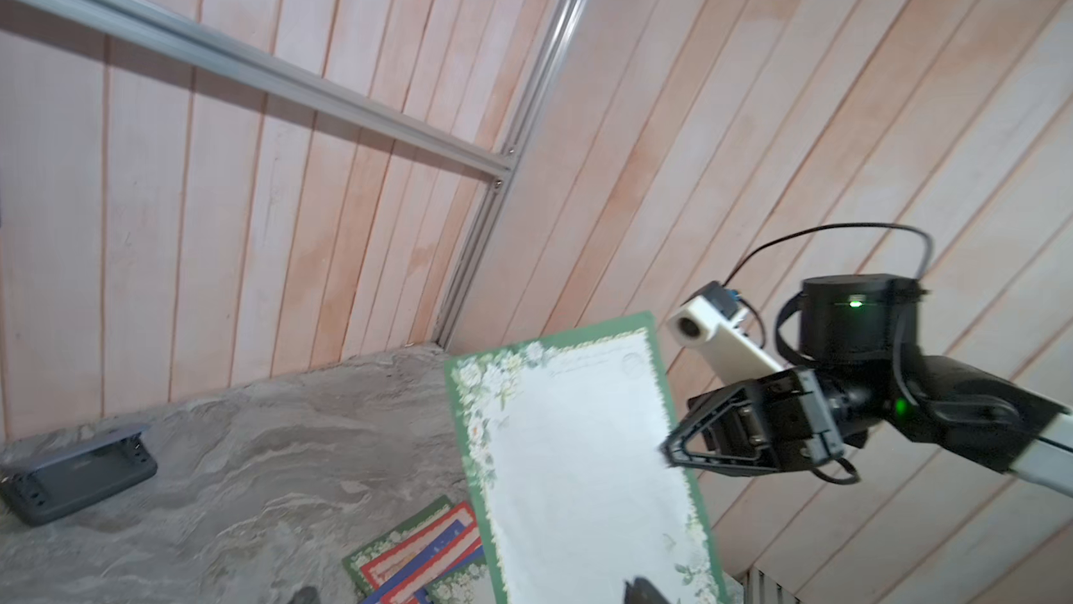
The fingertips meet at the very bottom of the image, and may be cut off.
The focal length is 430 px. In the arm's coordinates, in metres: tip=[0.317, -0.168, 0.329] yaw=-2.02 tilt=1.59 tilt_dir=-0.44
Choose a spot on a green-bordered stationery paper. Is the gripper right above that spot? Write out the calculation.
Green-bordered stationery paper: at (590, 517)
Where the gripper would land: below the image
Gap right in the image ≈ 0.118 m
Gap up in the image ≈ 0.153 m
Image right, in the arm's axes = (cos(yaw), sin(yaw)) = (cos(-2.02), sin(-2.02)) = (-0.434, -0.901)
Image up, in the arm's axes = (-sin(yaw), cos(yaw)) = (0.901, -0.434)
Move = gap right * image right + gap up * image up = 0.118 * (-0.434, -0.901) + 0.153 * (0.901, -0.434) = (0.087, -0.173) m
Goal = tip + move = (0.317, -0.168) + (0.087, -0.173) = (0.404, -0.341) m
Distance to move = sqrt(0.087^2 + (-0.173)^2) = 0.194 m
Lined up (within 0.02 m)? 0.194 >= 0.02, so no
